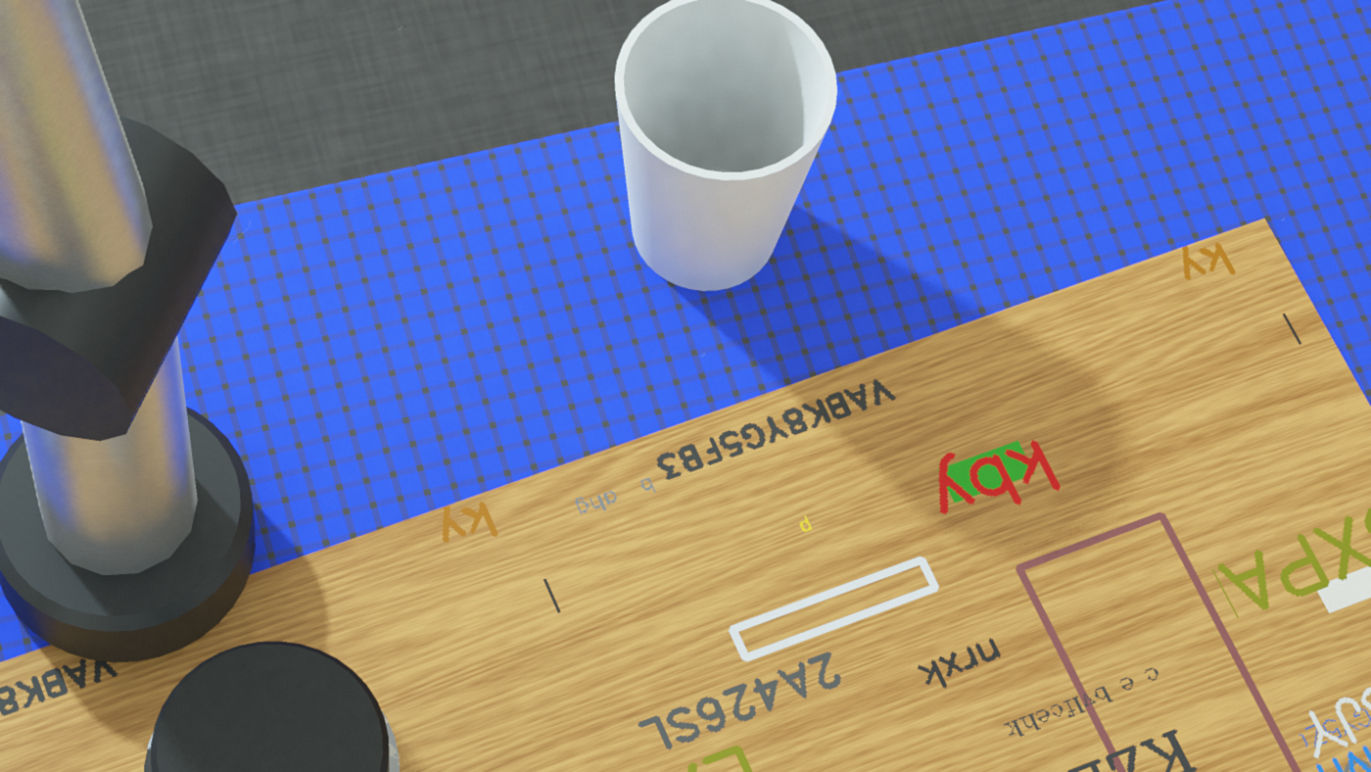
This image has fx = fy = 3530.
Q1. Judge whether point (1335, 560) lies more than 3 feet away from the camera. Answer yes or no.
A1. yes

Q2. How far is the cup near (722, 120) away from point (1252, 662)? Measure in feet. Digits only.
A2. 0.9

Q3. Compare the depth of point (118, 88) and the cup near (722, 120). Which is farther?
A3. point (118, 88)

